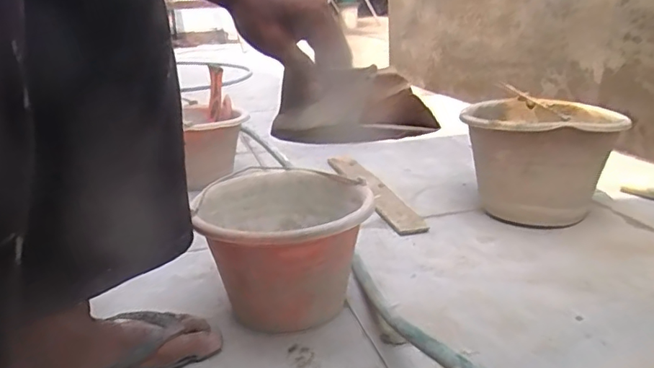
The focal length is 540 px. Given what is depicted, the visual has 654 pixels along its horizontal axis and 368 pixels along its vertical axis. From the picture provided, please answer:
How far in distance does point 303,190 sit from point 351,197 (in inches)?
3.68

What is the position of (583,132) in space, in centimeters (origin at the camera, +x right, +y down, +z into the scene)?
(43.3, -8.7, 91.4)

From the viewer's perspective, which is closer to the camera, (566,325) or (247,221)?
(566,325)

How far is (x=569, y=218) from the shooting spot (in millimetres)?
965

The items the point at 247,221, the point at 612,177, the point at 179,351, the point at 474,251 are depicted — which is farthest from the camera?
the point at 612,177

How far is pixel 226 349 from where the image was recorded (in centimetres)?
67.7

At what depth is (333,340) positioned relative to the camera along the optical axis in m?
0.686

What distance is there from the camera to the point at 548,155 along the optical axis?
0.952m

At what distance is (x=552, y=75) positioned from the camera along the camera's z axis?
62.59 inches

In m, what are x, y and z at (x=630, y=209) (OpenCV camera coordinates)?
(0.584, 0.049, 1.042)

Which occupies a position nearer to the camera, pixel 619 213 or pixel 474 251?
pixel 474 251

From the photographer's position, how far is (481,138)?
3.303ft

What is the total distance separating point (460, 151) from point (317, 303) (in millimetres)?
932

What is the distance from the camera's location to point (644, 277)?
2.688ft

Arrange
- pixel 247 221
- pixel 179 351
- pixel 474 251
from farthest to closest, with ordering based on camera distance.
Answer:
pixel 474 251 > pixel 247 221 > pixel 179 351

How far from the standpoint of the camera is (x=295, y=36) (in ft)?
1.490

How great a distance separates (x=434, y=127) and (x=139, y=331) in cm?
41.8

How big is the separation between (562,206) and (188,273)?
66.0 centimetres

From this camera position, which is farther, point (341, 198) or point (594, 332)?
point (341, 198)

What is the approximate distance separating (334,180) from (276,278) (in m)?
0.187

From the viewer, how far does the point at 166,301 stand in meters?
0.806

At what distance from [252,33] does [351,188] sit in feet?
1.179

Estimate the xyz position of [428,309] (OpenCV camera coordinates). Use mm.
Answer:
(141, 172, 747)
